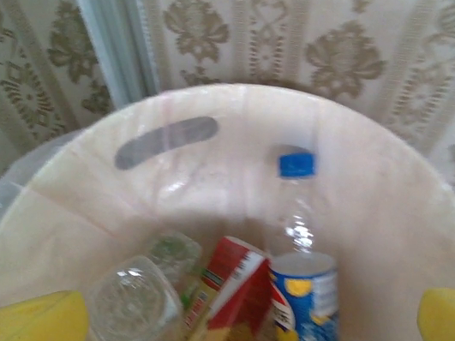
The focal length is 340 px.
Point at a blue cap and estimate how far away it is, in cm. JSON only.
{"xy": [295, 165], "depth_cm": 27.4}
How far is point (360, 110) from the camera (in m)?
0.316
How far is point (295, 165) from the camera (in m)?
0.274
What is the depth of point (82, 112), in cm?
34.1
